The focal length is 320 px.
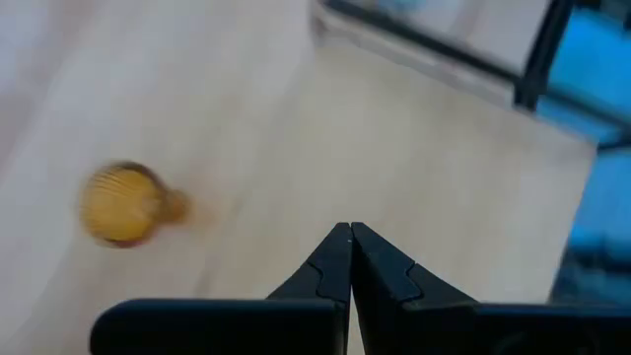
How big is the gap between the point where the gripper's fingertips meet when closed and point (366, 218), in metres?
0.090

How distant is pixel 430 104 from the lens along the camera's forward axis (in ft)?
0.677

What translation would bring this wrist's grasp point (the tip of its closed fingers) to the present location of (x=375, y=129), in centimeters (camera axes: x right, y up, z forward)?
(2.6, 5.2, 9.3)

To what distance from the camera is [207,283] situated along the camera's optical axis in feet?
1.084

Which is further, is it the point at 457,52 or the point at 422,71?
the point at 422,71

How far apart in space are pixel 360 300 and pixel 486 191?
152mm

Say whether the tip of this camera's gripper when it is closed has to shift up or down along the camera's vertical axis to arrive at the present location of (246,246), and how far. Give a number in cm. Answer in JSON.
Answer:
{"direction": "down", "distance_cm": 5.0}

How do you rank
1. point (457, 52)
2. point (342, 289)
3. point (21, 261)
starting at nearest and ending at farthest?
point (342, 289) → point (457, 52) → point (21, 261)

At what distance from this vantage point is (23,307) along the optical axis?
321mm

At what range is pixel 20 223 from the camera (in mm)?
329

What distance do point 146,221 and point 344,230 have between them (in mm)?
212

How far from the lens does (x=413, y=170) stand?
0.201 m

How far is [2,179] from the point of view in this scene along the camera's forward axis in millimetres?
333

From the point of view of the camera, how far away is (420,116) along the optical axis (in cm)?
20.5

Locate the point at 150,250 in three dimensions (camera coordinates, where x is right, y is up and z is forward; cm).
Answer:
(-17.6, -7.3, 33.2)

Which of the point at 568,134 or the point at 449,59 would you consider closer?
the point at 449,59

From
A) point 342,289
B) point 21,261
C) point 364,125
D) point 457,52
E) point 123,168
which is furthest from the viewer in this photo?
point 21,261

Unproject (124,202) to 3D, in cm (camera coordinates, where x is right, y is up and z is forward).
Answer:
(-15.6, -1.8, 25.5)

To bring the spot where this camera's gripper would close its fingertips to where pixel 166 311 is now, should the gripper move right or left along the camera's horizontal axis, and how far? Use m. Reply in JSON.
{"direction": "left", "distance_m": 0.027}

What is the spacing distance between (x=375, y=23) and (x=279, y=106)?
192 millimetres

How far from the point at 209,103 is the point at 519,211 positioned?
1.011 ft

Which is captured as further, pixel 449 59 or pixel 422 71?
pixel 422 71

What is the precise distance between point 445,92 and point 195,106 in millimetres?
261

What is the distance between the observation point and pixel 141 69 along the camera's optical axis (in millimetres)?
352

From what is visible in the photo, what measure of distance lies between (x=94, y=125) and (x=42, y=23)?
0.437ft

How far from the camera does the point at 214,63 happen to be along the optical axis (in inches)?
14.02

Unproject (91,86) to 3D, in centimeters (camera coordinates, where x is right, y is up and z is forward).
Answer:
(-25.1, 10.4, 34.8)
